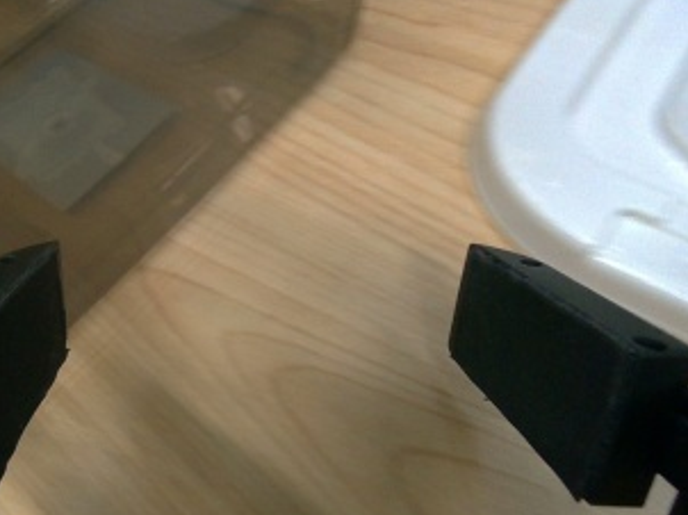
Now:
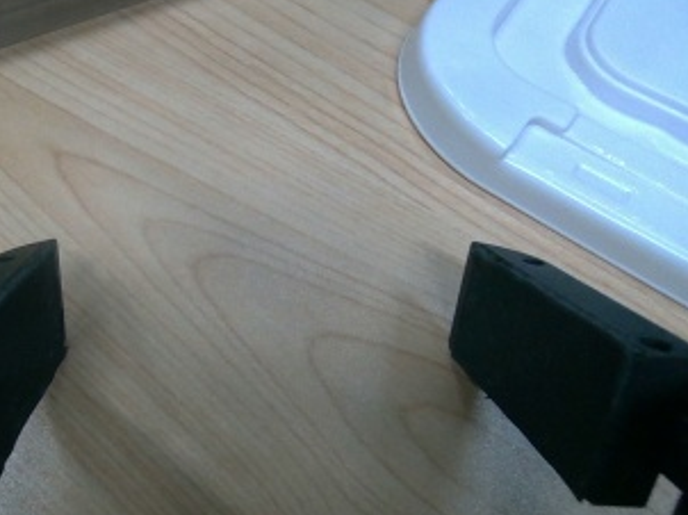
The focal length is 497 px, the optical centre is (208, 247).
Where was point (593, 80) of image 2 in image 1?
out of view
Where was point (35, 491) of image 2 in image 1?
out of view
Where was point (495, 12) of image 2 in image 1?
[568, 92]
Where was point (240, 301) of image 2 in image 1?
[319, 414]
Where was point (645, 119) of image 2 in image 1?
out of view
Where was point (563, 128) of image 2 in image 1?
[658, 217]
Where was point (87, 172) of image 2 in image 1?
[170, 286]
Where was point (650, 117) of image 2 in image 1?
out of view
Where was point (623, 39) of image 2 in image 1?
out of view
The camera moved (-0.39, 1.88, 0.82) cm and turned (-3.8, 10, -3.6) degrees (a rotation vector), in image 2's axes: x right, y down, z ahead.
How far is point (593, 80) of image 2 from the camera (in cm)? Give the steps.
Match in image 1: out of view, so can't triangulate
Estimated depth ≈ 12.3 cm
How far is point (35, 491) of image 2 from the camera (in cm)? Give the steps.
Match in image 1: out of view, so can't triangulate
Estimated depth ≈ 8.9 cm
